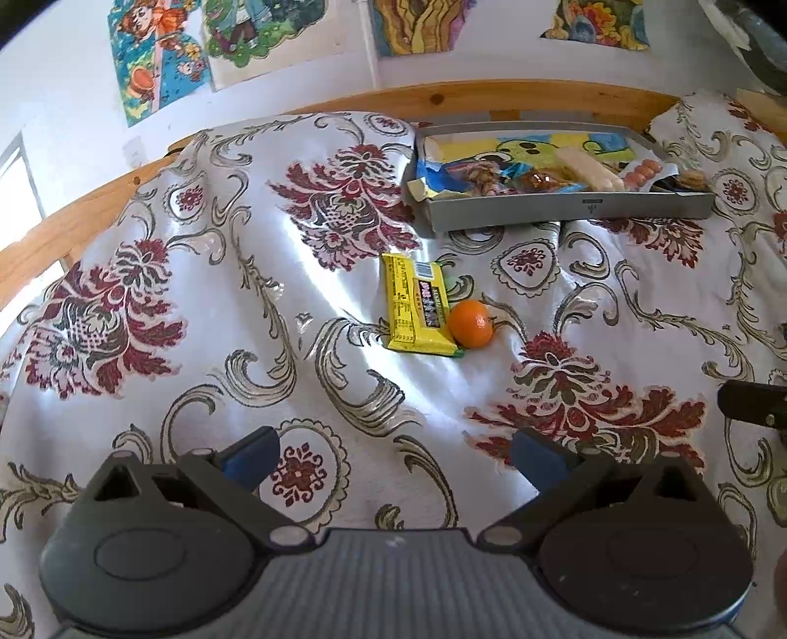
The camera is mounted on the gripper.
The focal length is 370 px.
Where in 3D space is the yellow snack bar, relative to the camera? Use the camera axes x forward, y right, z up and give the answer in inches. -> (11.8, 0.6, 1.8)
